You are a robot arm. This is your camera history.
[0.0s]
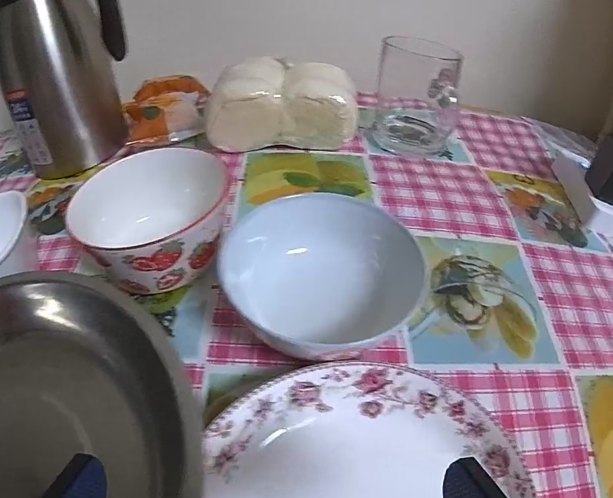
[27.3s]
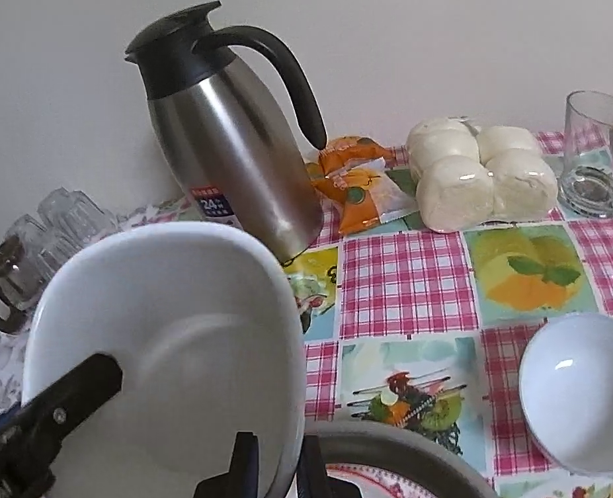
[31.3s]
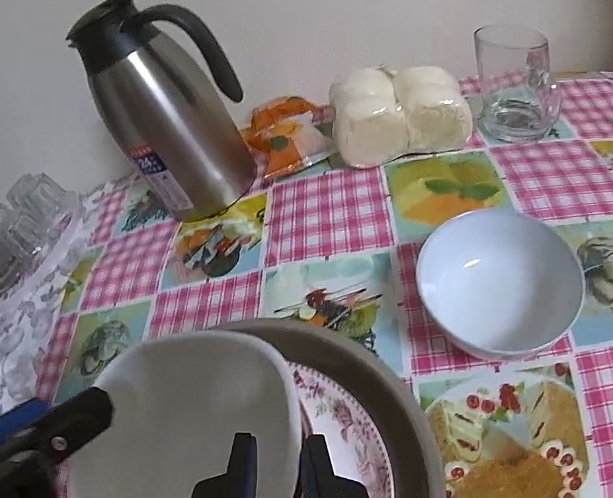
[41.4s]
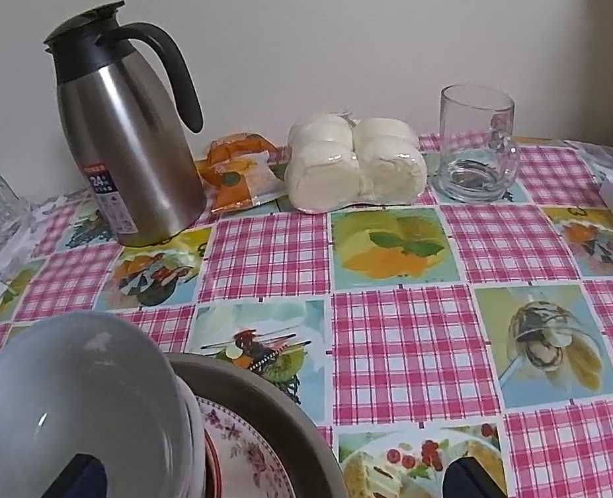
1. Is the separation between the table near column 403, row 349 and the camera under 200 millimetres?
No.
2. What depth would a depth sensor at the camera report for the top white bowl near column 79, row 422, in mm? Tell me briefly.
Estimated at 139 millimetres.
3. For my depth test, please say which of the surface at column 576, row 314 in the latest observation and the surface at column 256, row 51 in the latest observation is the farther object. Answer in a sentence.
The surface at column 256, row 51 in the latest observation is more distant.
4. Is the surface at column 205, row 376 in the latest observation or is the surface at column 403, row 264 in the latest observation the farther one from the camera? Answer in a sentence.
That would be the surface at column 403, row 264 in the latest observation.
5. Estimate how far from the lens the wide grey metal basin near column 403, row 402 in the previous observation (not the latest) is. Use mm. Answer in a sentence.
I'd estimate 201 millimetres.
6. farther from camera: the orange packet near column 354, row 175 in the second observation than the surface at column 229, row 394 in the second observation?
Yes.
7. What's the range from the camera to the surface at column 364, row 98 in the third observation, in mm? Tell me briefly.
395 millimetres, roughly.
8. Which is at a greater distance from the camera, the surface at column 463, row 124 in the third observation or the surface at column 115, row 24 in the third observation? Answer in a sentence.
The surface at column 463, row 124 in the third observation, it's more distant.
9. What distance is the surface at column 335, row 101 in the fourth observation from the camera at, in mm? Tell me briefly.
Maybe 559 millimetres.
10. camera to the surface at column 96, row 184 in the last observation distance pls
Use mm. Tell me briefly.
Looks like 398 millimetres.
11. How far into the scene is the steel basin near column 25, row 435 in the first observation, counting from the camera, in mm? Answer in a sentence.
I'd estimate 164 millimetres.
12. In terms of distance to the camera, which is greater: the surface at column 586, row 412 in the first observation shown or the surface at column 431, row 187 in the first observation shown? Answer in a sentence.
That's the surface at column 431, row 187 in the first observation shown.
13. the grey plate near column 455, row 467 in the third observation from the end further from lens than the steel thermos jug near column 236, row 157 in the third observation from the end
No.
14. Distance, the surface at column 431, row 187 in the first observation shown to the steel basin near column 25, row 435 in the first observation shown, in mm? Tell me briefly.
approx 371 millimetres
